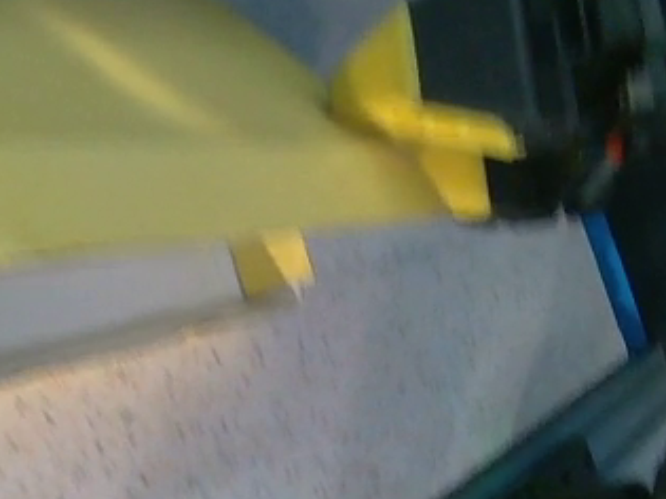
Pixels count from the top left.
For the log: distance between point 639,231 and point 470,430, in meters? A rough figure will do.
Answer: 0.34
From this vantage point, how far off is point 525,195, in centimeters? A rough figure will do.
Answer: 33
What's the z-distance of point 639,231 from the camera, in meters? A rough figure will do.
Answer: 0.73
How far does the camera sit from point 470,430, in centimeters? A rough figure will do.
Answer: 47
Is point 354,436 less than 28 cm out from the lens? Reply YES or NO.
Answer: NO
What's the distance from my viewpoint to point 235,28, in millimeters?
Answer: 326
